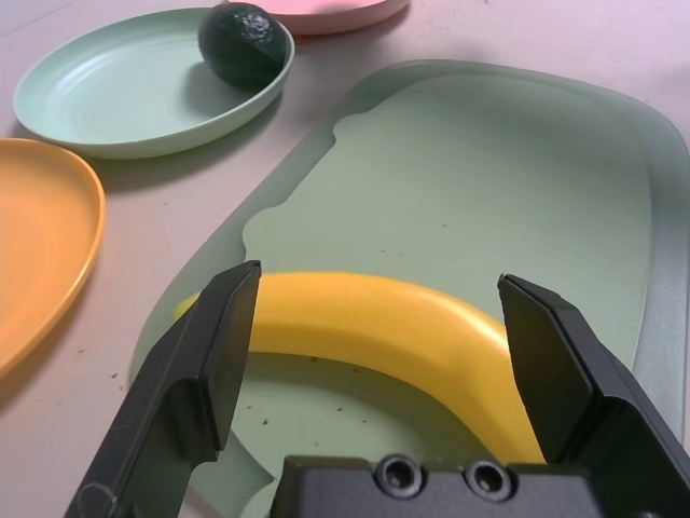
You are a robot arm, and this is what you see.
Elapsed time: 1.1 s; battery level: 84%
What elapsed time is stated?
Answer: The stated elapsed time is 1.1 s.
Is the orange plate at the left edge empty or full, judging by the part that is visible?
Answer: It appears empty
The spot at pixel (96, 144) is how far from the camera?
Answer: The depth is 25.1 cm.
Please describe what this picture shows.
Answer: A black two-jawed gripper is positioned over a yellow banana on a green tray, with a dark green avocado on a pale green plate and parts of orange and pink dishes nearby on a light pinkish surface.
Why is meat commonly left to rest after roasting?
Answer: Resting allows the juices to redistribute, so that less liquid is lost when the meat is carved.
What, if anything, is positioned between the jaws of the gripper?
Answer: A yellow banana
